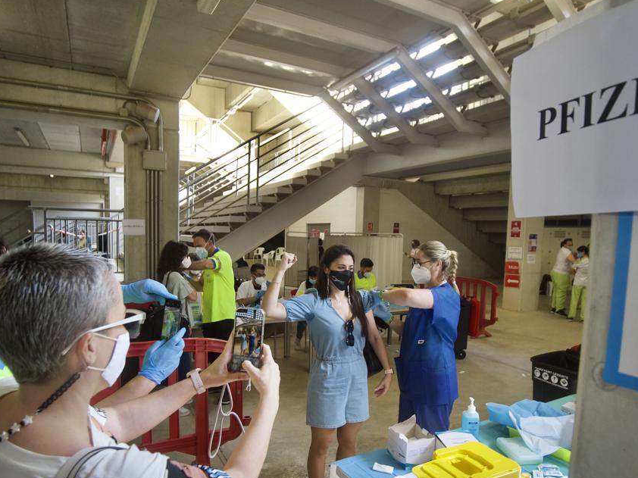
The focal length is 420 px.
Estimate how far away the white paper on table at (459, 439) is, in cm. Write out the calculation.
Edge pixels: (436, 446), (477, 439)
True size: about 19.3 cm
Size in the image = sqrt((477 - 436)^2 + (446 - 439)^2) = 42 px
Distance from the camera = focal length * true size / size in the image = 420 * 19.3 / 42 = 193.0 cm
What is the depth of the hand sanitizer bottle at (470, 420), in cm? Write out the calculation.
Edge pixels: (472, 397), (470, 433)
True size: about 18.4 cm
Size in the image = sqrt((472 - 470)^2 + (433 - 397)^2) = 36 px
Distance from the camera = focal length * true size / size in the image = 420 * 18.4 / 36 = 214.7 cm
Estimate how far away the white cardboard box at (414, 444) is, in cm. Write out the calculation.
Edge pixels: (386, 442), (436, 442)
True size: about 23.6 cm
Size in the image = 436 - 386 = 50 px
Distance from the camera = focal length * true size / size in the image = 420 * 23.6 / 50 = 198.2 cm
